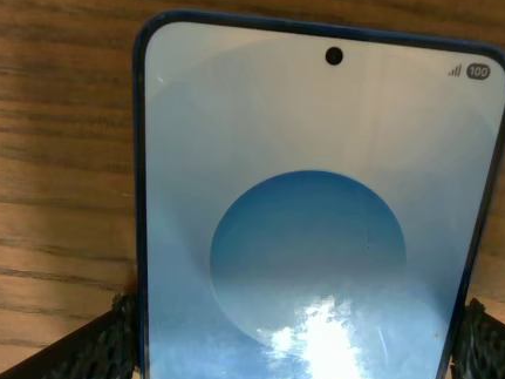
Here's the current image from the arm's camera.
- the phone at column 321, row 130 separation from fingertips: 5.1cm
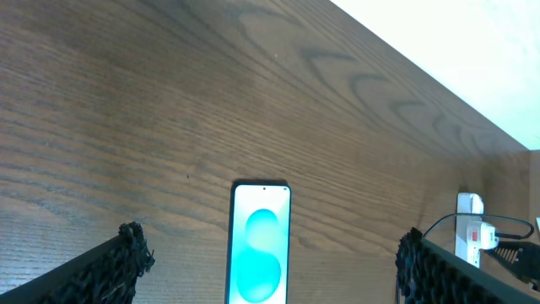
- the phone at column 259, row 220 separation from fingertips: 21.3cm
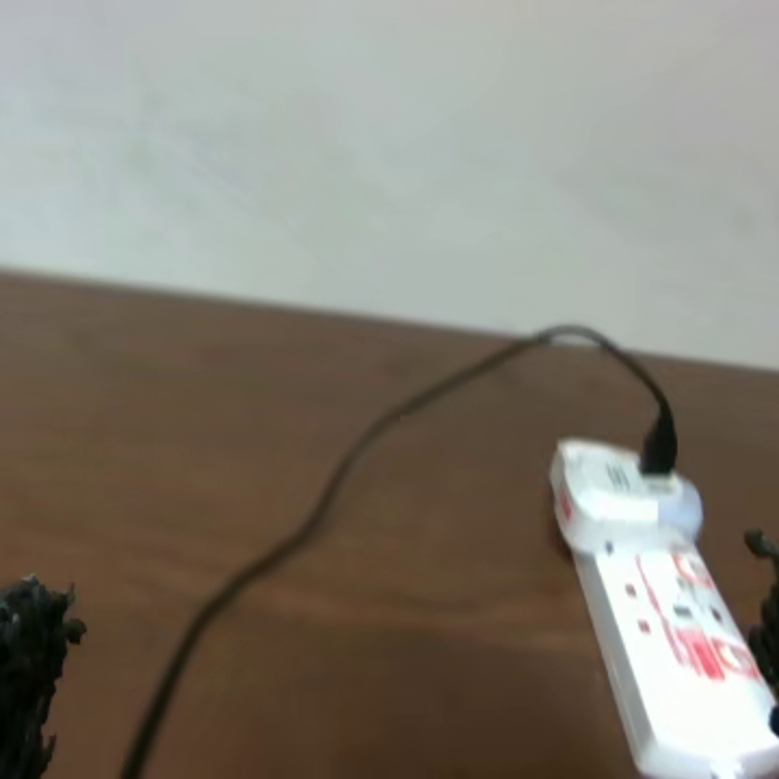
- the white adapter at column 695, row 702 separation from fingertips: 24.4cm
